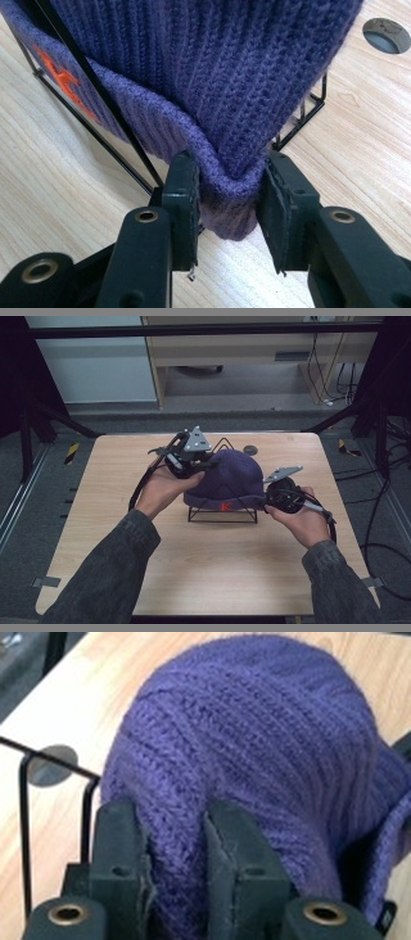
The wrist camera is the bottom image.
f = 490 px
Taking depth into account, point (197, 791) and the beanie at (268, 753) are 3 centimetres apart.
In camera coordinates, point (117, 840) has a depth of 9 centimetres.
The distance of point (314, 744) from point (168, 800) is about 5 centimetres.
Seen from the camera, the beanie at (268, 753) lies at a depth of 13 centimetres.
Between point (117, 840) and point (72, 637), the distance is 162 centimetres.
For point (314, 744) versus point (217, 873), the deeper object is point (314, 744).
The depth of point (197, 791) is 10 centimetres.
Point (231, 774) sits 12 centimetres from the camera.
